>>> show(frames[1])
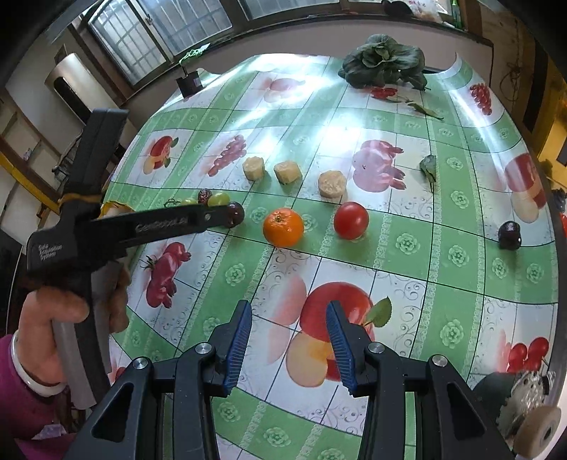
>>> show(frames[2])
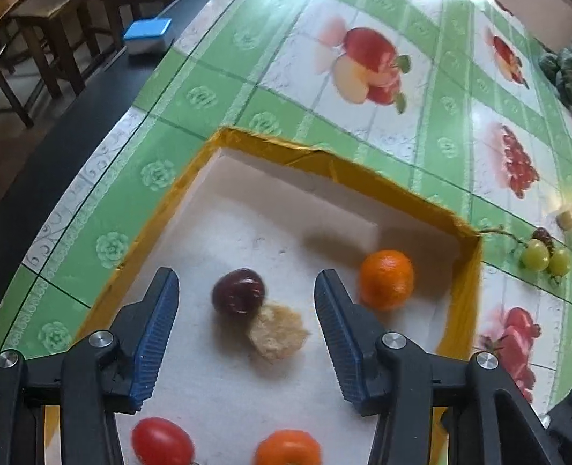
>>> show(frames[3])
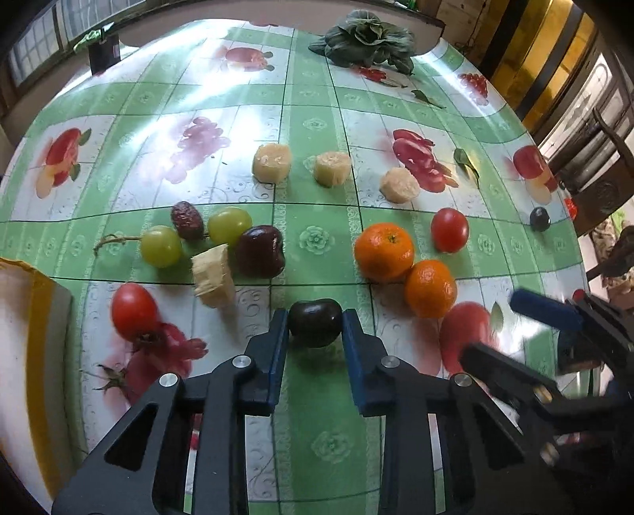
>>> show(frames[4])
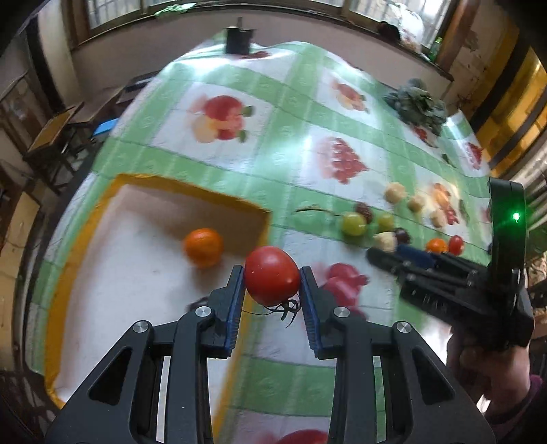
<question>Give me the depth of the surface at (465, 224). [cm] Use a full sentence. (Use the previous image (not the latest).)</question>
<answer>The camera is separated from the surface at (465, 224) by 15.1 cm.</answer>
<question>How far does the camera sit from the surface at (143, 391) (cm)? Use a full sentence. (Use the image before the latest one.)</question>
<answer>The distance between the lens and the surface at (143, 391) is 10.4 cm.</answer>
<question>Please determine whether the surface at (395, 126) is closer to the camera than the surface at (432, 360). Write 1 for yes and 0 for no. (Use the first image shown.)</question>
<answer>0</answer>
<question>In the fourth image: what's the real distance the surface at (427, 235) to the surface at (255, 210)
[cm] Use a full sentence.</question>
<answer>Between the surface at (427, 235) and the surface at (255, 210), the distance is 25.5 cm.</answer>
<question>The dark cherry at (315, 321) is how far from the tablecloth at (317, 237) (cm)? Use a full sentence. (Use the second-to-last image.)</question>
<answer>In the real scene, the tablecloth at (317, 237) and the dark cherry at (315, 321) are separated by 6.2 cm, point to point.</answer>
